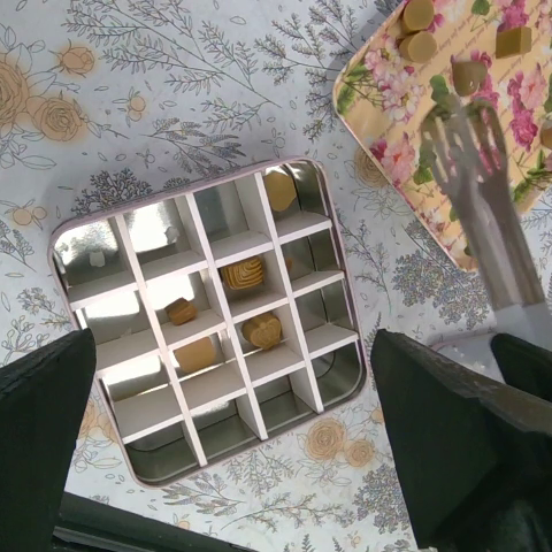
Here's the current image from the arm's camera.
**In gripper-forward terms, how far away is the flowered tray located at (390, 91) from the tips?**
28.2 cm

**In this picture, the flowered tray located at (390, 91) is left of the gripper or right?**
right

